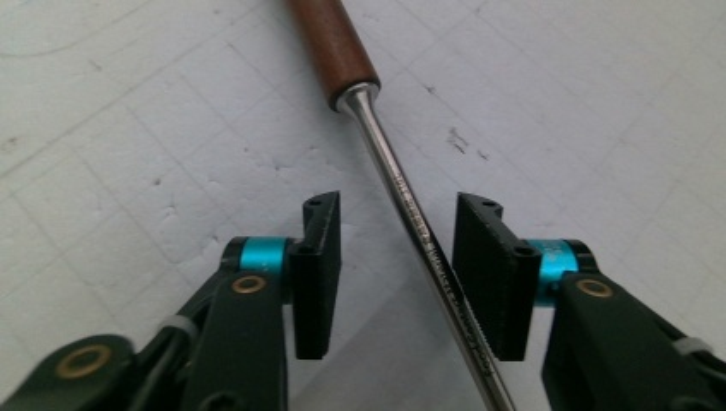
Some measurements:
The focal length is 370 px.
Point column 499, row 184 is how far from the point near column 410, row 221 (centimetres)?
4.0
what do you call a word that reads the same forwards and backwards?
it's called a palindrome.
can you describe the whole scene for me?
a utensil or tool with a brown wooden handle and a shiny metal shaft lies diagonally on a whitish surface marked with faint grid lines. two black gripper jaws with bright blue parts come in from the bottom, one on each side of the shaft. the far end of the shaft runs out of the frame.
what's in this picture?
a black gripper with two open jaws over a pale surface, with a wooden-handled metal tool lying between them.
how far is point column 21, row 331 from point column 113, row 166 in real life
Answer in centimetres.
4.9
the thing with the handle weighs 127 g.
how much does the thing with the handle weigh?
127 g
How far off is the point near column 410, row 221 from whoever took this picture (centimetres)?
10.1
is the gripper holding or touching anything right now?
it doesn't look like it's gripping anything, since the jaws are open with the metal shaft running between them.
